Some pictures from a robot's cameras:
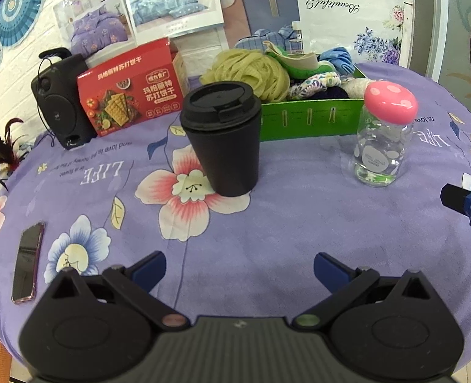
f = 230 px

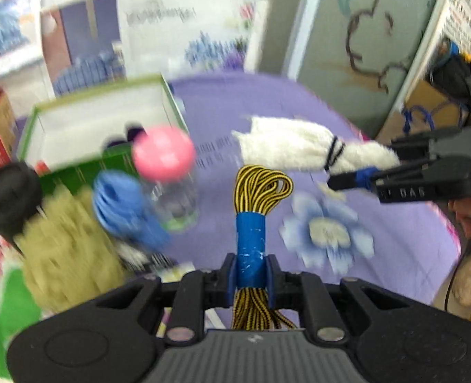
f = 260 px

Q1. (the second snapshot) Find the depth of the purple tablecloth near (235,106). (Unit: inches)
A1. 20.7 inches

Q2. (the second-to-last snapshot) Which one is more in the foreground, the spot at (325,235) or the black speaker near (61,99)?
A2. the spot at (325,235)

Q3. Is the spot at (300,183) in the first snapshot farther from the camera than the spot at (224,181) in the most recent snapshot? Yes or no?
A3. no

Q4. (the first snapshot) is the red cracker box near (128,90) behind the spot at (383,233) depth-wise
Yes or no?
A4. yes

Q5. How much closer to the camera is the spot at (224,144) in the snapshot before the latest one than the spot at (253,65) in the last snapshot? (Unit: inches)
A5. 16.2 inches

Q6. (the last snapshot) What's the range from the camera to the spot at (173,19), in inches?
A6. 17.5 inches

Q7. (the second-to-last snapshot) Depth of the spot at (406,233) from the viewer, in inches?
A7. 8.1 inches

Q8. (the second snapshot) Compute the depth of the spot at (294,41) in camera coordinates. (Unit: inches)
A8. 24.1 inches

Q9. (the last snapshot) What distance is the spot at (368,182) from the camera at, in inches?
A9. 8.0 inches

